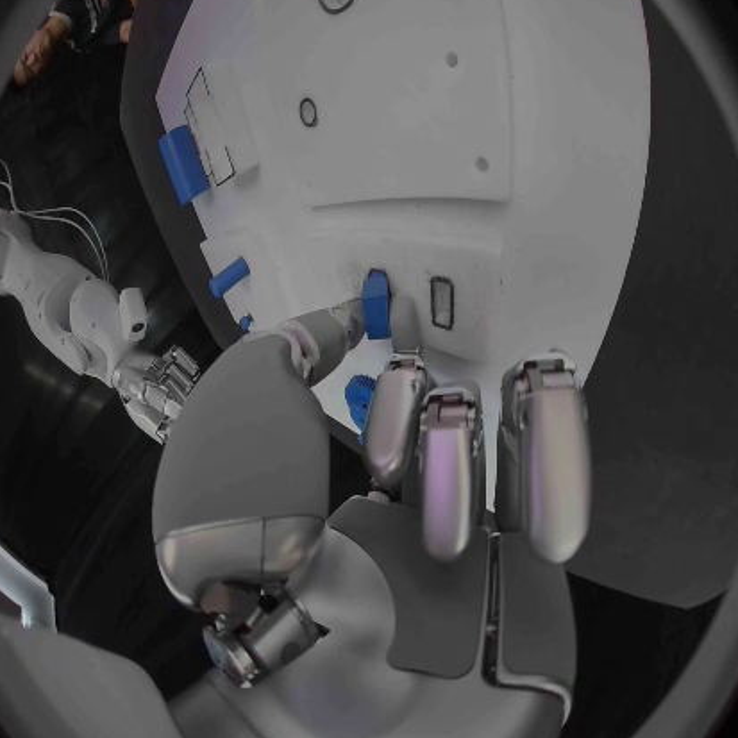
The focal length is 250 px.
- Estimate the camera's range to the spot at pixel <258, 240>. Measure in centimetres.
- 17.8 centimetres
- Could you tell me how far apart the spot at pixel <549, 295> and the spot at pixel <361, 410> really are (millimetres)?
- 160 millimetres
